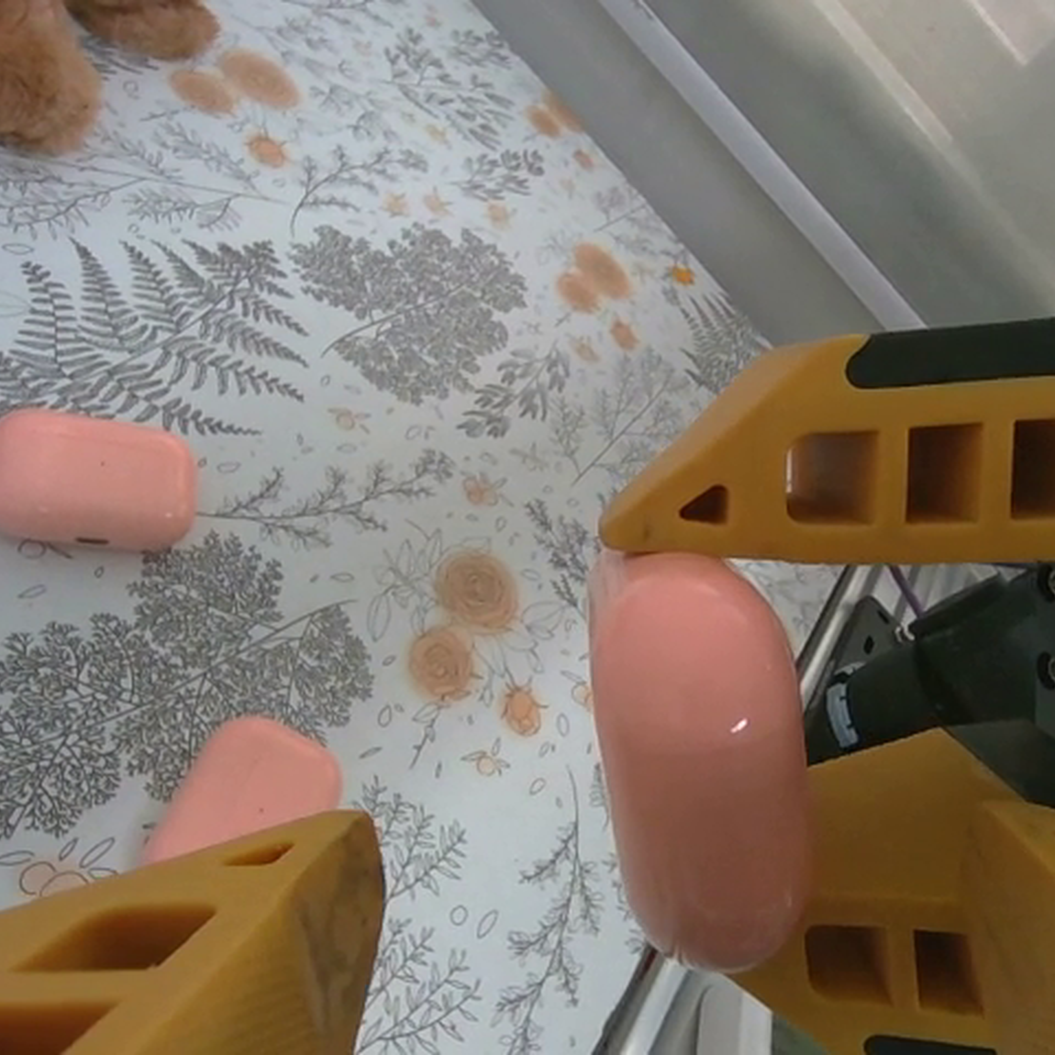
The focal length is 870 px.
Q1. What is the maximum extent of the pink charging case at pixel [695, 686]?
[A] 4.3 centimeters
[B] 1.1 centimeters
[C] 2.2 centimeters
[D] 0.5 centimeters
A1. [A]

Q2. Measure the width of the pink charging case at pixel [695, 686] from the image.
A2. 2.0 centimeters

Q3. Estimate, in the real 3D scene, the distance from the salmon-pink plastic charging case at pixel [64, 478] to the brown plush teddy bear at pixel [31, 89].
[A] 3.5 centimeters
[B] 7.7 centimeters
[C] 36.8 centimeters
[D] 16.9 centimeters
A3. [D]

